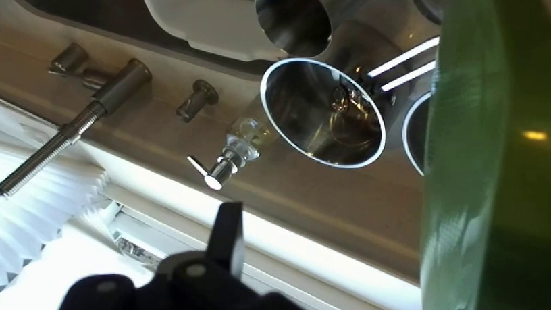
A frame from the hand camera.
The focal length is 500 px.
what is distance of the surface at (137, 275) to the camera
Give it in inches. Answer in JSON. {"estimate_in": 31.6}
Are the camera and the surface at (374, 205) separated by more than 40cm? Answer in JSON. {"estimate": true}
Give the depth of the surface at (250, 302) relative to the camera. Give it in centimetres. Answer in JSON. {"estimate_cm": 9.5}
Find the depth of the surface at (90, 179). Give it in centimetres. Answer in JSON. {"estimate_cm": 95.7}
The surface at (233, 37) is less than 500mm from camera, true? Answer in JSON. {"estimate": false}
